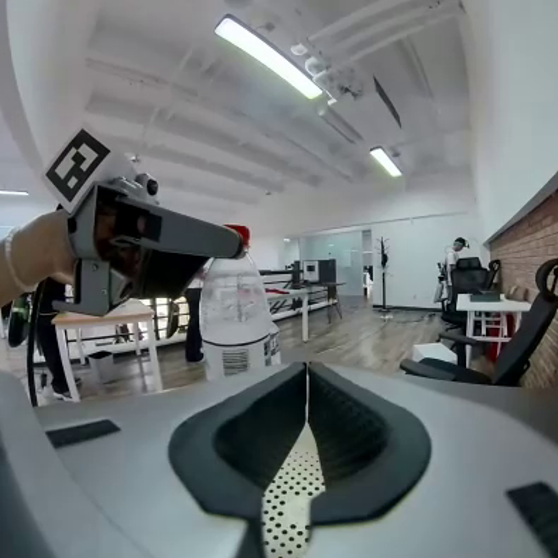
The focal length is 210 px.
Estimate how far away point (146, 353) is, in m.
2.327
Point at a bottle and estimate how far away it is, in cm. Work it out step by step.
Pixel: (238, 324)
Opposite edges: (200, 305), (266, 296)
Size in pixels = √((266 - 200)² + (305 - 296)²) = 67 px
Actual size ≈ 6.1 cm
Distance = focal length × actual size / size in pixels = 210 × 6.1 / 67 = 19.1 cm
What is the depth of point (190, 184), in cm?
508.5
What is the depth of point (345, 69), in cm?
183.4
